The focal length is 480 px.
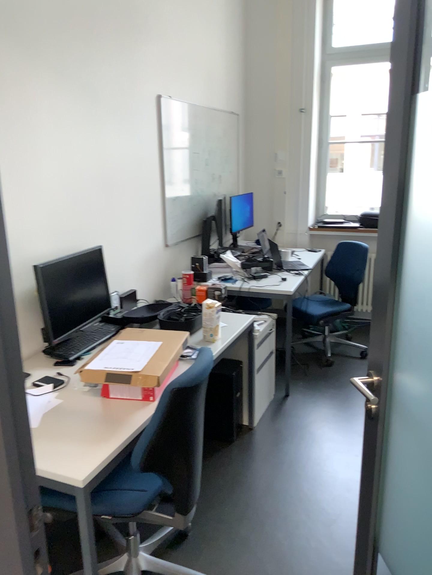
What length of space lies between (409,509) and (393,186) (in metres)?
0.80

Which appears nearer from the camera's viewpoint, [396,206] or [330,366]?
[396,206]

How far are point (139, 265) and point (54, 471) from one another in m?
1.81

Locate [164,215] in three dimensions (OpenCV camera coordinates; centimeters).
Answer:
(-35, -46, 333)

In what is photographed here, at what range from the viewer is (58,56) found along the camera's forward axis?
88.7 inches

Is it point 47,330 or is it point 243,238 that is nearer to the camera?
point 47,330

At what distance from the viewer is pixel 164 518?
2033 millimetres

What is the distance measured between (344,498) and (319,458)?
0.34 meters

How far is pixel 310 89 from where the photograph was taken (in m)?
4.54

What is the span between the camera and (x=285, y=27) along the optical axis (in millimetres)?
4371

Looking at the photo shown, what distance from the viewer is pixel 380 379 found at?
129cm

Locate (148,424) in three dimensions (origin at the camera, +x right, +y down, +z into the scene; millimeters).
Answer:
(-235, 507, 1688)

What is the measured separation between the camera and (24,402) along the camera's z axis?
28.7 inches

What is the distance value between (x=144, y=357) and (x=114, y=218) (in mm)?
1182

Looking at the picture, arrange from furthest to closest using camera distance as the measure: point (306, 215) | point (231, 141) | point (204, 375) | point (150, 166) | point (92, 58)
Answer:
point (306, 215) → point (231, 141) → point (150, 166) → point (92, 58) → point (204, 375)

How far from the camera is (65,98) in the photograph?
2314 mm

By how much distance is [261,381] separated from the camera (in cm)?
303

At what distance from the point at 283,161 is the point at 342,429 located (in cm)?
270

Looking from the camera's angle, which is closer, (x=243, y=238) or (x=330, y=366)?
(x=330, y=366)

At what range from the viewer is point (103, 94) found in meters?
2.59

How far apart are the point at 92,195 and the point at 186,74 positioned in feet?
4.69

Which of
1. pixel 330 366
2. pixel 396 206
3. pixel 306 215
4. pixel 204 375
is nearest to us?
pixel 396 206

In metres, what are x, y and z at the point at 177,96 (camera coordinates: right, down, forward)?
(-0.26, -1.30, 3.36)
